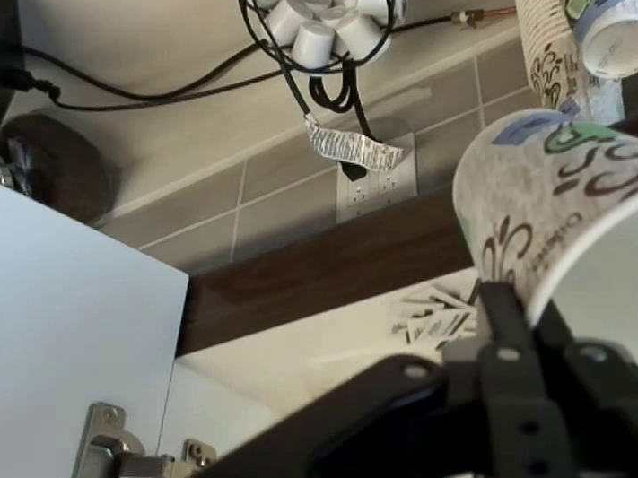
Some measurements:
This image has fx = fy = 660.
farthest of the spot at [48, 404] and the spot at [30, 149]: The spot at [30, 149].
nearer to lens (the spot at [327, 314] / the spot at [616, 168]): The spot at [616, 168].
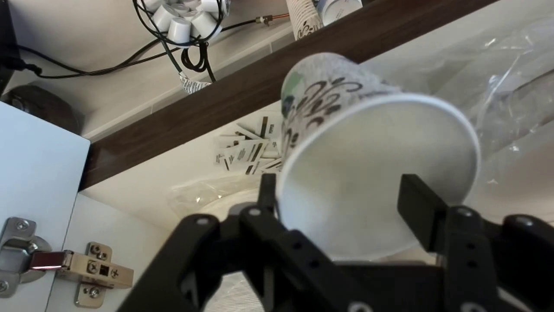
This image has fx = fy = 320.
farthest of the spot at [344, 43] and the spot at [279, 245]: The spot at [344, 43].
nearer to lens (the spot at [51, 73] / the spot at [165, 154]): The spot at [165, 154].
